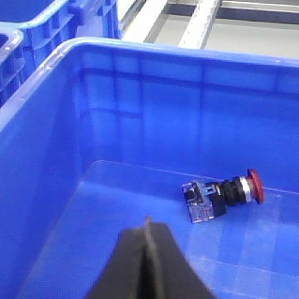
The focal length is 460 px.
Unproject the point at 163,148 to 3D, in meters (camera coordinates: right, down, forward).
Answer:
(0.016, -0.001, 0.526)

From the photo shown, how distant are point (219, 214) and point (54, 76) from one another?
0.221 metres

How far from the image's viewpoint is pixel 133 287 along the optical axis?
85 mm

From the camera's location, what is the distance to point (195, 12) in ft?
3.100

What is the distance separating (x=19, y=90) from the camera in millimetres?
397

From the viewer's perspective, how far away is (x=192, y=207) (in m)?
0.472

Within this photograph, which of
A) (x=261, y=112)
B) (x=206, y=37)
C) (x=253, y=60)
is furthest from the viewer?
(x=206, y=37)

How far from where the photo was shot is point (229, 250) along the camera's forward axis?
1.523 ft

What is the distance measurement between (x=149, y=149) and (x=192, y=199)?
87mm

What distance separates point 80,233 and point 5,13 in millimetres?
536

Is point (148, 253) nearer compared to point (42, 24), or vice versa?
point (148, 253)

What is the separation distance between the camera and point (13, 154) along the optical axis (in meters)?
0.377

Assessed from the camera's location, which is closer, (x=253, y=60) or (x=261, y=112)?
(x=253, y=60)

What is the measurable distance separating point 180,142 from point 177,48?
11.1cm

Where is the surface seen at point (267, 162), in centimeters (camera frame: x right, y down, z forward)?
(12.6, 1.4, 49.9)

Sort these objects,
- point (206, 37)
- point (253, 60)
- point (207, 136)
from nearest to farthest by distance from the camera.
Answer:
point (253, 60) → point (207, 136) → point (206, 37)

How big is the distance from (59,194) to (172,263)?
40.5cm

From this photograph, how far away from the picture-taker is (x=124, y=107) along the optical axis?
502 mm

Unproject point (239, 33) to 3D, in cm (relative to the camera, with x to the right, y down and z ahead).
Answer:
(19.6, -25.3, 100.6)

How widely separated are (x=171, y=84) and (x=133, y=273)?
390mm

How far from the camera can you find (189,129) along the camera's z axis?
498 millimetres

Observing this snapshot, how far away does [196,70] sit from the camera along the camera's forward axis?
45.0cm
